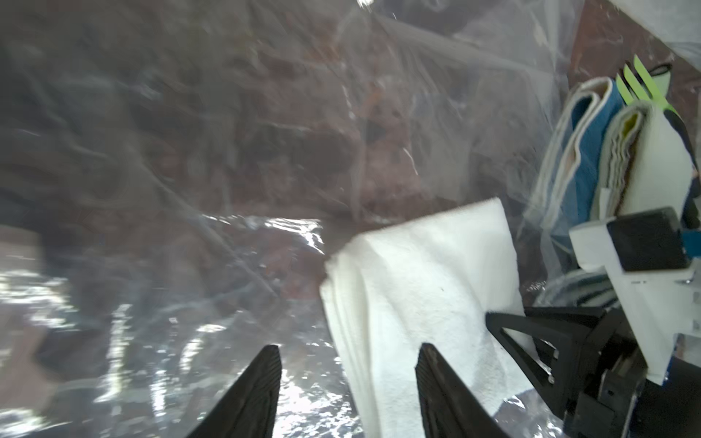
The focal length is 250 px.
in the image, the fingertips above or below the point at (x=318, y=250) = below
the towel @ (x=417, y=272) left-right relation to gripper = right
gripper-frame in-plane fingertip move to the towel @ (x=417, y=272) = right: 2.3 in; down: 1.7 in
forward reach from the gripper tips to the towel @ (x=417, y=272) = 4.0 in
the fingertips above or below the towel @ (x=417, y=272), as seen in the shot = below
